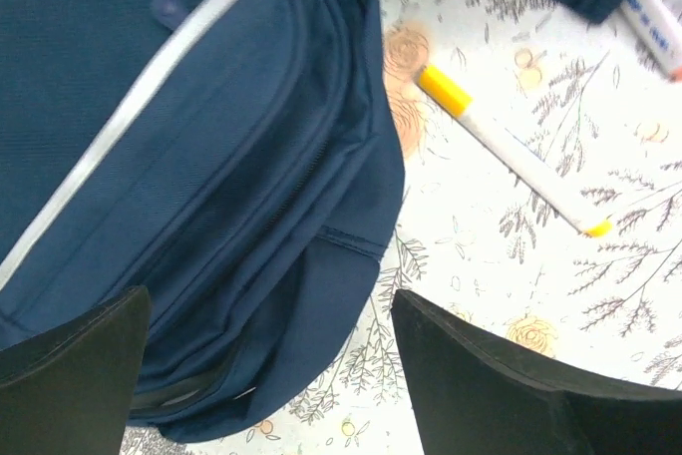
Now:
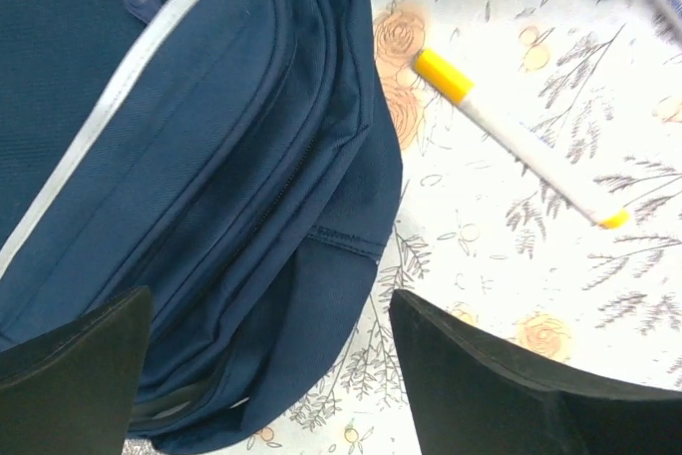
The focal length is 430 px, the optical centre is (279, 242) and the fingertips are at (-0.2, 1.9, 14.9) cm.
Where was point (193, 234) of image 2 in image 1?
[206, 232]
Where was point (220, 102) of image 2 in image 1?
[241, 107]
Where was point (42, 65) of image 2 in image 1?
[68, 66]
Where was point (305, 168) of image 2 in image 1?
[317, 171]
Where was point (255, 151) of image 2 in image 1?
[270, 154]
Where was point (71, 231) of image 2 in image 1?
[89, 225]
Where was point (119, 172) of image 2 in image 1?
[138, 170]
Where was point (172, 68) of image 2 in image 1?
[196, 74]
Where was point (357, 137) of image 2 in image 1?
[366, 144]
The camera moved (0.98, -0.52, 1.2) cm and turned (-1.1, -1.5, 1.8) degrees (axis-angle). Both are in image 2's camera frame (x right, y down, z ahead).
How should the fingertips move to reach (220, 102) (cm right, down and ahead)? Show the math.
In image 1: (241, 107)
Lens distortion: small
Without the rotation = (241, 107) rotated by (1.1, 1.5, -1.8) degrees = (248, 99)
Disparity in x = 248 - 220 = 28 px
Pixels from centre = 248 - 279 = -31 px
Depth = (focal length * move right - pixels from centre * move ahead) / disparity = (430 * 0.98 - (-31) * 1.2) / 28 = (421.4 - (-37.2)) / 28 = 458.6 / 28 = 16.4 cm
Right of the camera = (x - centre x) * depth / focal length = (220 - 279) * 16.4 / 430 = -2.3 cm
Down from the camera = (y - centre y) * depth / focal length = (102 - 242) * 16.4 / 430 = -5.3 cm
From the fingertips = (right, down, depth) - fingertips = (-2.3, -5.3, 16.4) - (-0.2, 1.9, 14.9) = (-2.1, -7.2, 1.5) cm
Between the fingers? no
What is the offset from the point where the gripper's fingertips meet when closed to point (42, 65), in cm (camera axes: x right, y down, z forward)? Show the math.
In image 1: (68, 66)
Lens distortion: small
Without the rotation = (68, 66) rotated by (1.1, 1.5, -1.8) degrees = (75, 65)
Disparity in x = 75 - 42 = 33 px
Pixels from centre = 75 - 279 = -204 px
Depth = (focal length * move right - pixels from centre * move ahead) / disparity = (430 * 0.98 - (-204) * 1.2) / 33 = (421.4 - (-244.8)) / 33 = 666.2 / 33 = 20.2 cm
Right of the camera ≈ -11.3 cm
Down from the camera ≈ -8.4 cm
From the fingertips = (right, down, depth) - fingertips = (-11.3, -8.4, 20.2) - (-0.2, 1.9, 14.9) = (-11.1, -10.3, 5.3) cm
Between the fingers? no
